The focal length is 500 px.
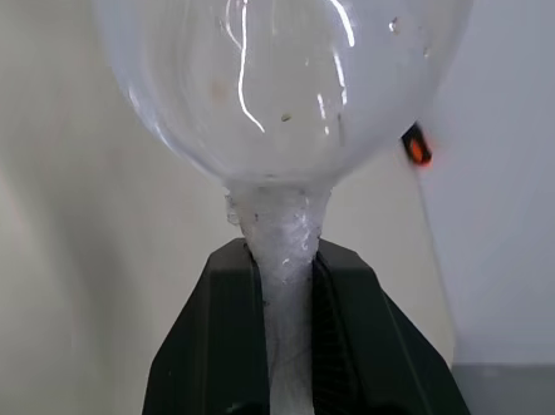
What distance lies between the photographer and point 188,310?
0.071 meters

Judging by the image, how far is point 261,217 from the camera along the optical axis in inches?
3.15

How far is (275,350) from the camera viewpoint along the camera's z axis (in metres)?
0.081

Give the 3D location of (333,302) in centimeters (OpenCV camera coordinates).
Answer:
(0.8, 1.4, 7.3)

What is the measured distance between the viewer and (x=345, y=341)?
6.7 cm

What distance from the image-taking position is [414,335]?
0.071 metres

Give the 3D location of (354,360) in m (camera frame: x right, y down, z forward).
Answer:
(0.010, 0.020, 0.064)

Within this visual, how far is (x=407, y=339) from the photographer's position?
6.9 cm

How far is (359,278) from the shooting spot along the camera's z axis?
3.07 inches

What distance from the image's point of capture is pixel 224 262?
0.080 metres

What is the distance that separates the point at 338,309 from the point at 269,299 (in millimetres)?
14

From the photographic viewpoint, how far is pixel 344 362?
0.065 m

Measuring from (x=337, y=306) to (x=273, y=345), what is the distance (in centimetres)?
1.5

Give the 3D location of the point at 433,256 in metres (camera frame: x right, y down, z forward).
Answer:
(0.193, 0.061, 0.640)
